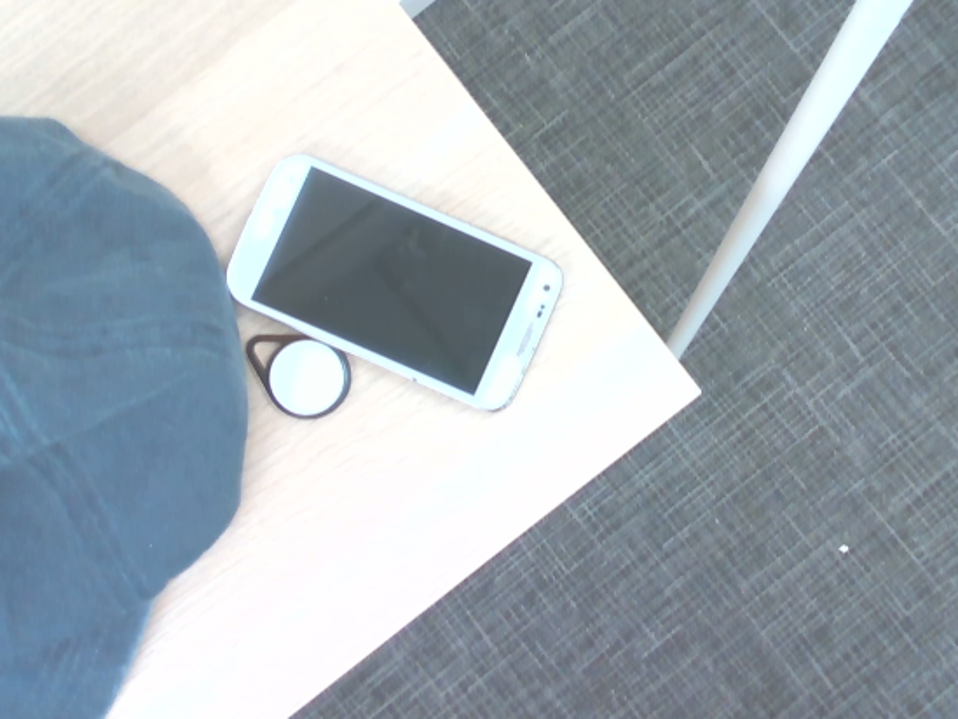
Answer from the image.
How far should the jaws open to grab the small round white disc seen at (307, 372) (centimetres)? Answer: approximately 3.0 cm
